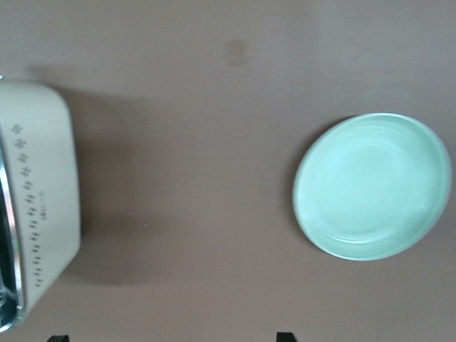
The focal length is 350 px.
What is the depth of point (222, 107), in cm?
44.6
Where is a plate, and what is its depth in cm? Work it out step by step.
Pixel: (372, 179)
Edges: (293, 186), (450, 186)
Apparent size = 450 - 293 = 157 px
True size ≈ 20.5 cm
Distance = focal length · true size / apparent size = 350 · 20.5 / 157 = 45.7 cm
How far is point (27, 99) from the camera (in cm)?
34.9
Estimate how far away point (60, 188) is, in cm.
40.2
